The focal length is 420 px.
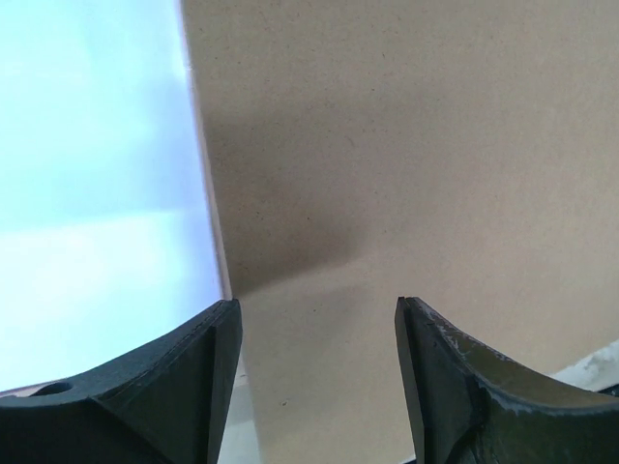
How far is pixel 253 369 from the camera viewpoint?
212mm

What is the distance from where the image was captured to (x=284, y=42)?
14.9 centimetres

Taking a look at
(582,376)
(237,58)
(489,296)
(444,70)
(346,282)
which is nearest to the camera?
(237,58)

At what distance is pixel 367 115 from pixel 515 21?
0.082 meters

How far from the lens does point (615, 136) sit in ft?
0.764

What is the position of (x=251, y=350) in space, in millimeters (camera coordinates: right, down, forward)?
(-28, 58, 207)

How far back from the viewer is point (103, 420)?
64mm

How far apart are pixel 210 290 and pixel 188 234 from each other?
3.0 cm

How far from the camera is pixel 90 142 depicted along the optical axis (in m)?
0.171

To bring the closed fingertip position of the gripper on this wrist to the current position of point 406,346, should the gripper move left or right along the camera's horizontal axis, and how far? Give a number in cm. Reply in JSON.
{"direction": "right", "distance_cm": 2.7}

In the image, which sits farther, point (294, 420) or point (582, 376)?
point (582, 376)

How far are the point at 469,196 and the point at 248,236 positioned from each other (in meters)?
0.118

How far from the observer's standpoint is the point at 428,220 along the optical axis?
212mm

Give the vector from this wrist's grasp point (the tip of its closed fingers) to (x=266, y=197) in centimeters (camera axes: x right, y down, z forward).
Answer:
(-2.2, -4.1, 2.6)

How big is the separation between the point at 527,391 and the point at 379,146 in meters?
0.134

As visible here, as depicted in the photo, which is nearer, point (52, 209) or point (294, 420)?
point (52, 209)

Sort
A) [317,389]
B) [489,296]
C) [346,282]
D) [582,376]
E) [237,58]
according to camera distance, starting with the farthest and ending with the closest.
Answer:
[582,376]
[489,296]
[317,389]
[346,282]
[237,58]

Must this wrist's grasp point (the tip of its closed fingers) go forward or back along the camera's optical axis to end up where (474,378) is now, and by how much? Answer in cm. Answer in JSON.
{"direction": "back", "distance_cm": 7.4}

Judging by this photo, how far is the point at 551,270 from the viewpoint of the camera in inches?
10.62

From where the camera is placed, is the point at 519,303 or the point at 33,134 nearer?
the point at 33,134

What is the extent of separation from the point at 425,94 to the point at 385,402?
0.191 meters

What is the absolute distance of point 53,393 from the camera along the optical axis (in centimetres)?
7.0

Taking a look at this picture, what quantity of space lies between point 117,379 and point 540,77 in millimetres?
216

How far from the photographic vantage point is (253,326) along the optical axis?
20.1 cm

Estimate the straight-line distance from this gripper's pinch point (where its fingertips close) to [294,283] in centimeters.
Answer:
5.3

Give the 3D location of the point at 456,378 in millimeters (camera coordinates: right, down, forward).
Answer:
(30, 30, 82)

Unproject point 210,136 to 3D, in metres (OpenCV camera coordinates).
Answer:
(-0.036, -0.035, 0.156)
